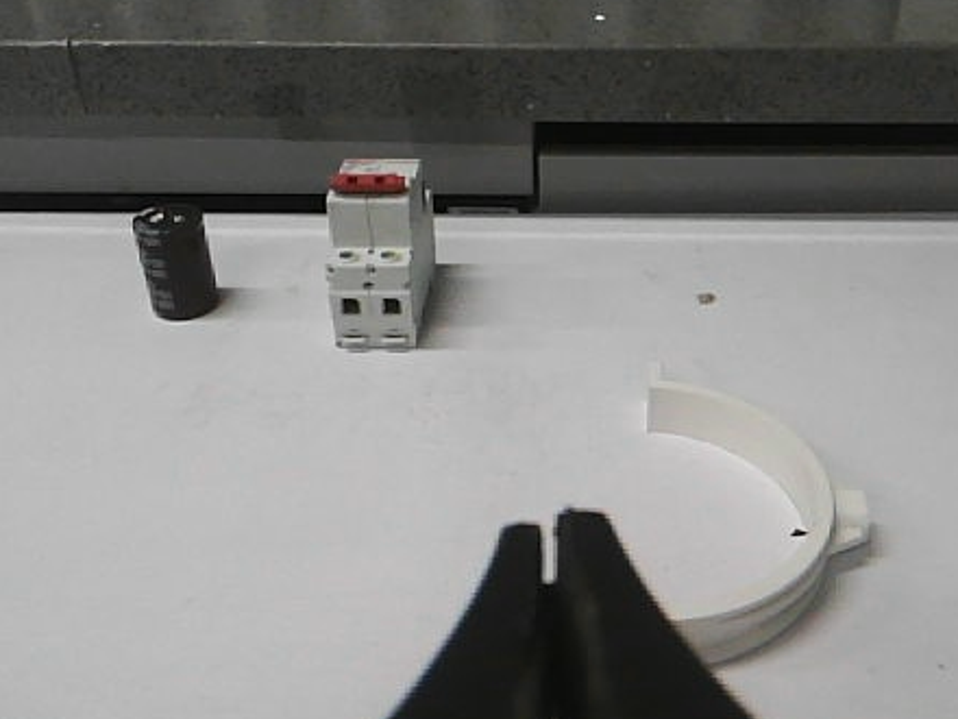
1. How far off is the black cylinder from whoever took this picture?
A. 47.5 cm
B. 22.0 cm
A
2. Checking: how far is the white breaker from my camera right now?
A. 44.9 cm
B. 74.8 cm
A
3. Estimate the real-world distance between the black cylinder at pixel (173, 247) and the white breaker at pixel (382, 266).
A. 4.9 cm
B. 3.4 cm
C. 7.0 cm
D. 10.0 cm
D
